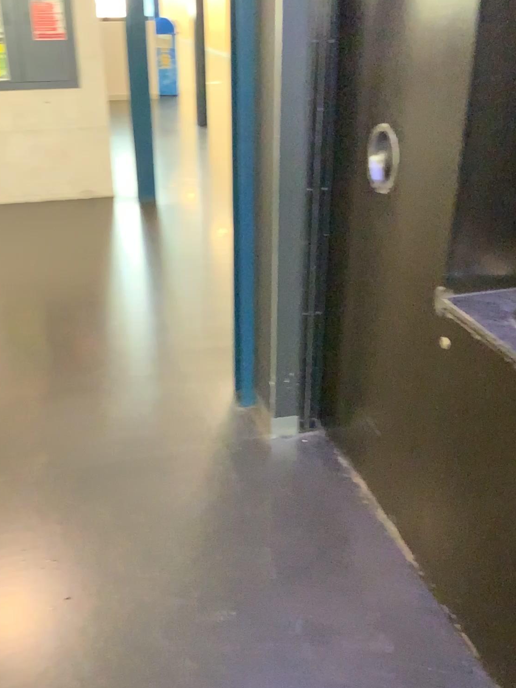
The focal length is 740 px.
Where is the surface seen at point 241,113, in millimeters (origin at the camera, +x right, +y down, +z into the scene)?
(-54, -739, 2351)

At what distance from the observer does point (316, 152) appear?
2.41m

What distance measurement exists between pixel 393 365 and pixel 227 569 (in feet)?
2.54

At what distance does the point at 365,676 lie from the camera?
184cm

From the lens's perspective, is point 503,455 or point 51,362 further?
point 51,362

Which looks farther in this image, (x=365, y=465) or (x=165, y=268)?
(x=165, y=268)

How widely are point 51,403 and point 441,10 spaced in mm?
2090

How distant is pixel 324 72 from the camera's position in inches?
90.2

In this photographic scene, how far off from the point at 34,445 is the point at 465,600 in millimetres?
1625

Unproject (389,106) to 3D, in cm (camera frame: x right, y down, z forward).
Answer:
(37, -66, 203)

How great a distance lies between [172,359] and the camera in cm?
336

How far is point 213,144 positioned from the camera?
8.62ft

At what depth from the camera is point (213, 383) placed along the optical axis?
315cm

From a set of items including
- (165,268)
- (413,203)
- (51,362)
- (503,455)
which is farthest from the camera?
(165,268)

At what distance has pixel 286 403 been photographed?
9.15 feet

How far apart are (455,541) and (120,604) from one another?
922 mm

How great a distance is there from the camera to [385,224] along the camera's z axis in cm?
212

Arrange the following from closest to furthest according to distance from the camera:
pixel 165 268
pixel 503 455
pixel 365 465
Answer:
pixel 503 455 → pixel 365 465 → pixel 165 268

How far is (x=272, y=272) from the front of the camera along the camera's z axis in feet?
8.40

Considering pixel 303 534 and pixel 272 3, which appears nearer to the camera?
pixel 272 3

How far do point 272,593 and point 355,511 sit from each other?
455mm

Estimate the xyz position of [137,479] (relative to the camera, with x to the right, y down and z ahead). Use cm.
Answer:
(-42, 47, 255)

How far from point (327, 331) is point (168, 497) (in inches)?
32.1
